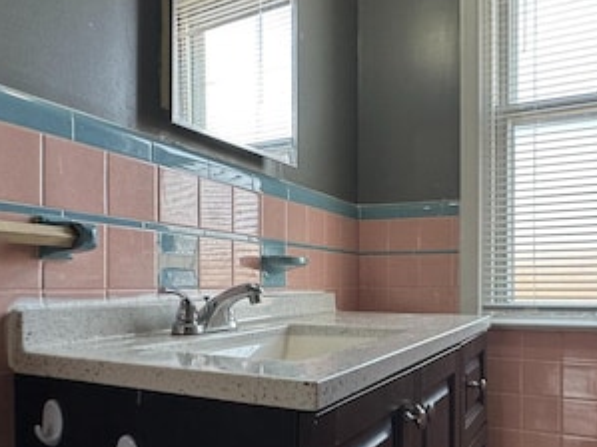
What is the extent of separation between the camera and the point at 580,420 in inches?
56.9

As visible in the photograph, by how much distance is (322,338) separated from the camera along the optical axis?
4.00ft

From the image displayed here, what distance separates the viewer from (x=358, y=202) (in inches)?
78.7

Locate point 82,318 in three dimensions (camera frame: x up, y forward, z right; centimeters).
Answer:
(-18, 96, -38)

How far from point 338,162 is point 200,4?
2.52 ft

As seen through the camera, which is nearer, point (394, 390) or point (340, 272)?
point (394, 390)

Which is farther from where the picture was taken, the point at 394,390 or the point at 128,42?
the point at 128,42

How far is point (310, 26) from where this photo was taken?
178 cm

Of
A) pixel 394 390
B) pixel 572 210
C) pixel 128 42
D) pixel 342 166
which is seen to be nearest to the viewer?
pixel 394 390

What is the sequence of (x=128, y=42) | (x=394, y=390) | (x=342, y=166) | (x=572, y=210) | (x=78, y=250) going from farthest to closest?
(x=342, y=166) > (x=572, y=210) > (x=128, y=42) > (x=78, y=250) > (x=394, y=390)

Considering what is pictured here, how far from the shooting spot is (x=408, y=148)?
6.27 ft

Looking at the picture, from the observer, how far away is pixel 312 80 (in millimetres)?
1780

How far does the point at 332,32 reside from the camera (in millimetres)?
1910

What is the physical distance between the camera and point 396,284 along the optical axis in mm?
1875

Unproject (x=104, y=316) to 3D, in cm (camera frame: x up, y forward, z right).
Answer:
(-18, 100, -35)

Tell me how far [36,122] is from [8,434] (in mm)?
520

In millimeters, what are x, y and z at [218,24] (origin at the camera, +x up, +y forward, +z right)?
(467, 1345, -179)

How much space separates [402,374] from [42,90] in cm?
78

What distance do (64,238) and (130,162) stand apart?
27 cm

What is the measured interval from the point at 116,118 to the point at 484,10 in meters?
1.32

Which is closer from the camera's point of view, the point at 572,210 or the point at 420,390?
the point at 420,390

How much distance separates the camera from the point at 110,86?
1101mm

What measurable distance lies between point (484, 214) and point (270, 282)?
787mm
